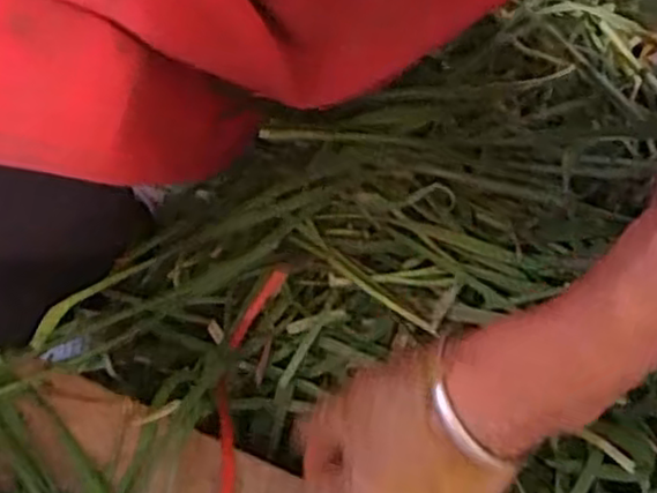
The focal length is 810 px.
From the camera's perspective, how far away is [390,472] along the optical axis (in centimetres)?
30.4

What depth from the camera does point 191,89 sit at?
1.395ft

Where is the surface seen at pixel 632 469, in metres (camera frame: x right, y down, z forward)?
(0.146, 0.109, 0.404)

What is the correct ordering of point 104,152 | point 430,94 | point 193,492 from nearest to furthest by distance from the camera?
1. point 104,152
2. point 193,492
3. point 430,94

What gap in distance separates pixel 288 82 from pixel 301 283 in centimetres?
13.6

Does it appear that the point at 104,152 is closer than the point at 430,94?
Yes

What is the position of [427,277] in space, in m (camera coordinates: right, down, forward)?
(0.053, 0.018, 0.452)

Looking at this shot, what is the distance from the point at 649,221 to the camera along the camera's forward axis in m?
0.269

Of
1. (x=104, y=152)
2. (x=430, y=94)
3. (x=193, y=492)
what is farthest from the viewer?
(x=430, y=94)

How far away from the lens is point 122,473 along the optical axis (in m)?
0.393

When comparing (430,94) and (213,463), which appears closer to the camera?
(213,463)

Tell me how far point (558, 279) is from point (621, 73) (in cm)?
17.9

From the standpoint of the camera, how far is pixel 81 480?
0.387 metres

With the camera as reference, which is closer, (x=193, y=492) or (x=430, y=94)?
(x=193, y=492)

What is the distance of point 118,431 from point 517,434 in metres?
0.209

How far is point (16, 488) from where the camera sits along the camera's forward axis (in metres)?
0.376

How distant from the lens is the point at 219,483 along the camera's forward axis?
1.298 ft

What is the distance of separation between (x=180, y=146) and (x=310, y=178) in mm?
79

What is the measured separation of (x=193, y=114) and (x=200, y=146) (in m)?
0.019

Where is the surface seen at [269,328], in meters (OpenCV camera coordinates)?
(-0.036, 0.049, 0.479)

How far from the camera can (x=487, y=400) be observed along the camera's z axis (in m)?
0.287

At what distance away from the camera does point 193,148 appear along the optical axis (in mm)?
432

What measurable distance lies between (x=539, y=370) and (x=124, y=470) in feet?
0.717
